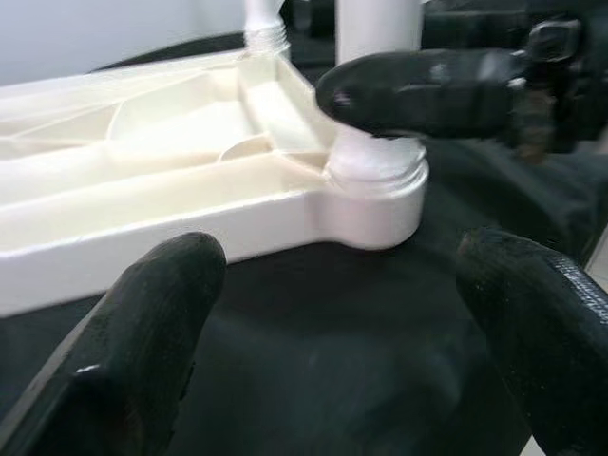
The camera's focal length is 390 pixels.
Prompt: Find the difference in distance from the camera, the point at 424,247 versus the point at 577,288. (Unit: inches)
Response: 5.4

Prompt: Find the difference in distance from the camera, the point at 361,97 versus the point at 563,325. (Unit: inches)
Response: 2.5

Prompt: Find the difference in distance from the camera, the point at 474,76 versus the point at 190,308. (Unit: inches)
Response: 1.4

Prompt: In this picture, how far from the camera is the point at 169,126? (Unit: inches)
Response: 12.1

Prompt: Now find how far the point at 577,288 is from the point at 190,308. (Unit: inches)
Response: 2.7

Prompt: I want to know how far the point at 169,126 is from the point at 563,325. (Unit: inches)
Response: 11.9

